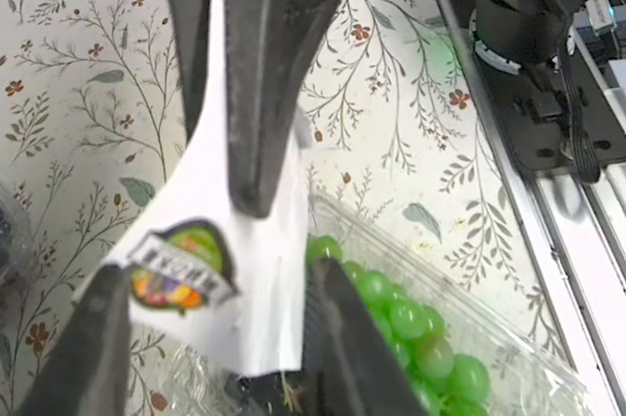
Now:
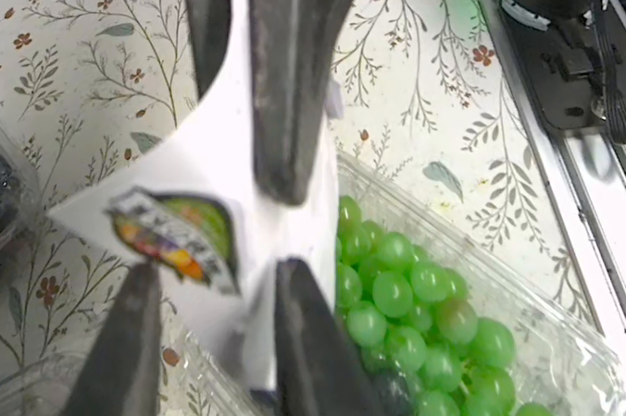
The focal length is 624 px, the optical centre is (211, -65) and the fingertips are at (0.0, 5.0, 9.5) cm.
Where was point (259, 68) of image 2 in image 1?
[233, 112]
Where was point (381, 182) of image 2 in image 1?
[362, 223]
